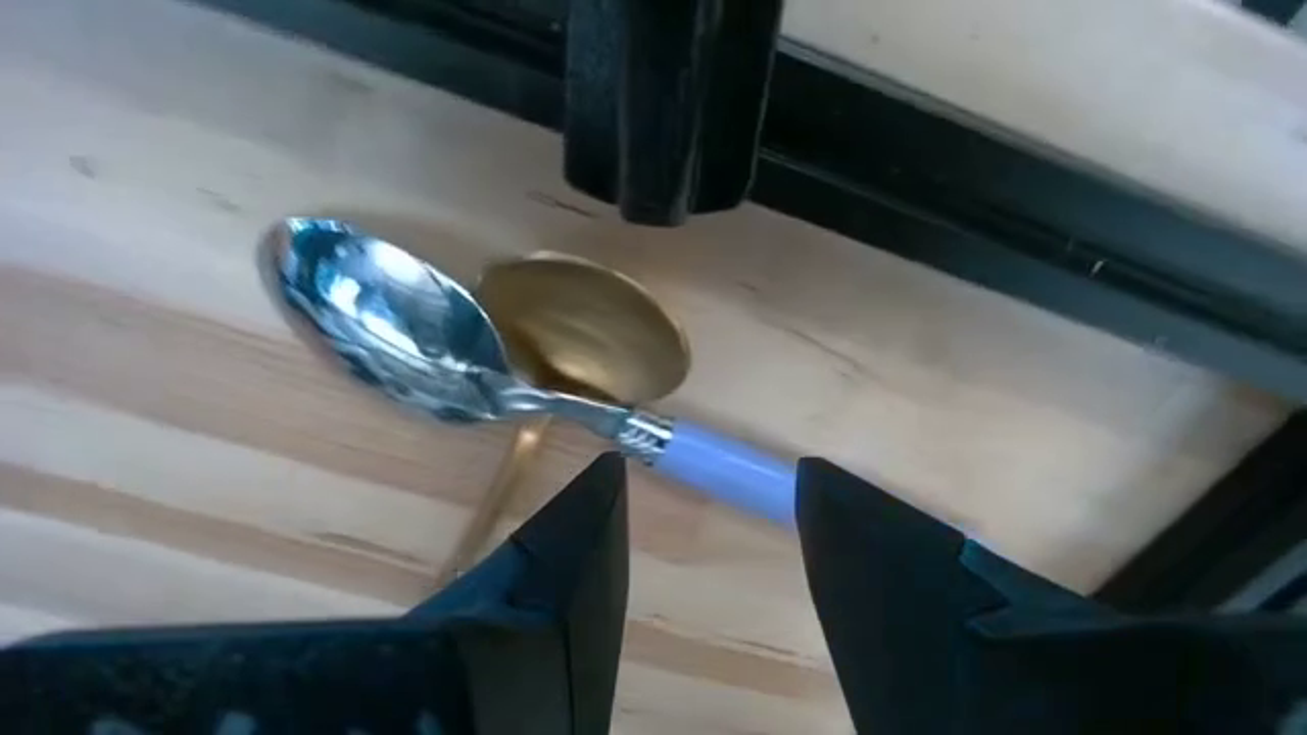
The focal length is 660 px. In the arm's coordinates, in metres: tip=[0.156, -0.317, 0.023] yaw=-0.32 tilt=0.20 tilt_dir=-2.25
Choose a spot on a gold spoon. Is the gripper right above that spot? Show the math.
Gold spoon: at (597, 346)
Spot straight below the gripper: (729, 378)
Gap right in the picture ≈ -0.025 m
Gap up in the picture ≈ 0.012 m
Picture right, in the arm's axes = (cos(yaw), sin(yaw)) = (cos(-0.32), sin(-0.32)) = (0.949, -0.315)
Picture up, in the arm's axes = (-sin(yaw), cos(yaw)) = (0.315, 0.949)
Move = gap right × picture right + gap up × picture up = -0.025 × (0.949, -0.315) + 0.012 × (0.315, 0.949) = (-0.020, 0.019) m
Target = tip + move = (0.156, -0.317) + (-0.020, 0.019) = (0.136, -0.298) m
Length of the move = √((-0.020)² + 0.019²) = 0.028 m
Lined up (within 0.02 m)? 0.028 ≥ 0.02, so no
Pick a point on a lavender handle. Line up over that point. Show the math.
Lavender handle: at (709, 460)
Spot straight below the gripper: (729, 378)
Gap right in the picture ≈ -0.003 m
Gap up in the picture ≈ -0.017 m
Picture right, in the arm's axes = (cos(yaw), sin(yaw)) = (cos(-0.32), sin(-0.32)) = (0.949, -0.315)
Picture up, in the arm's axes = (-sin(yaw), cos(yaw)) = (0.315, 0.949)
Move = gap right × picture right + gap up × picture up = -0.003 × (0.949, -0.315) + (-0.017) × (0.315, 0.949) = (-0.008, -0.015) m
Target = tip + move = (0.156, -0.317) + (-0.008, -0.015) = (0.148, -0.332) m
Length of the move = √((-0.008)² + (-0.015)²) = 0.017 m
Already lined up (within 0.02 m)? 0.017 < 0.02, so yes
